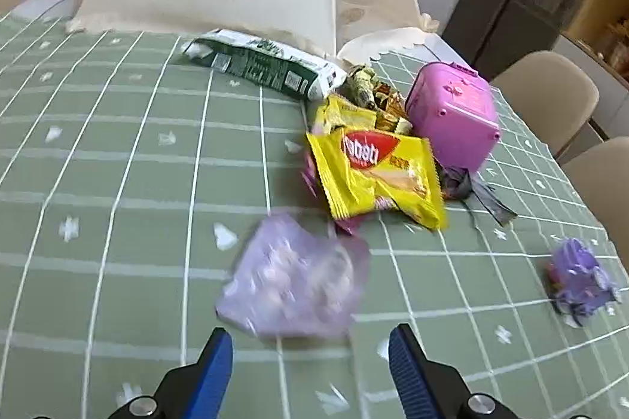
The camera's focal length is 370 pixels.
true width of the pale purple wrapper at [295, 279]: 75 mm.
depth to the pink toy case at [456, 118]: 279 mm.
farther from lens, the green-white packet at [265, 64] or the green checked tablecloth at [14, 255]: The green-white packet.
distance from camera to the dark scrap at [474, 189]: 300 mm.
